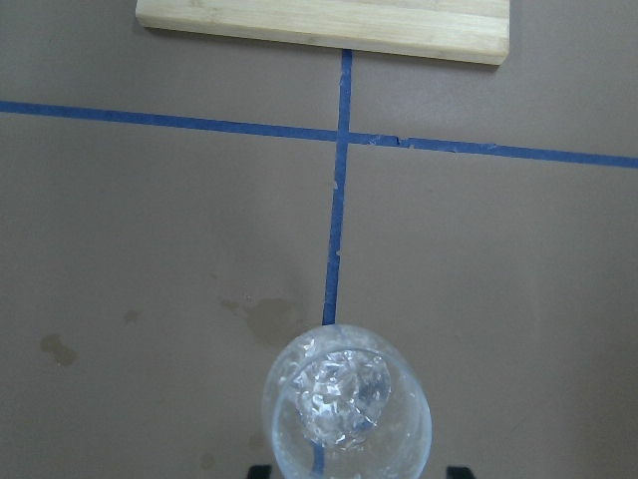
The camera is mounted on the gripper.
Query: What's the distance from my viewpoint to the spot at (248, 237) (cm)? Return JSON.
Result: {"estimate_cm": 39.0}
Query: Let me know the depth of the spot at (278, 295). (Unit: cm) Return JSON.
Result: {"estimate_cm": 38.3}
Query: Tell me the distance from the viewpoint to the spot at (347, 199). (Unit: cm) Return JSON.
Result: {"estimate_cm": 39.9}
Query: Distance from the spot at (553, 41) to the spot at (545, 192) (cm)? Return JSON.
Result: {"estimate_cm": 14.8}
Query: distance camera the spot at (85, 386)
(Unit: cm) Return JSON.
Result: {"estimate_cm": 36.5}
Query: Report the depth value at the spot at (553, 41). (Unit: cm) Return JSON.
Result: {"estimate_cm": 43.3}
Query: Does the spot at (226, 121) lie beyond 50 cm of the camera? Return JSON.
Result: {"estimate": false}
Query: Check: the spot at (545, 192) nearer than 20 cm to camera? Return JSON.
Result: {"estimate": false}
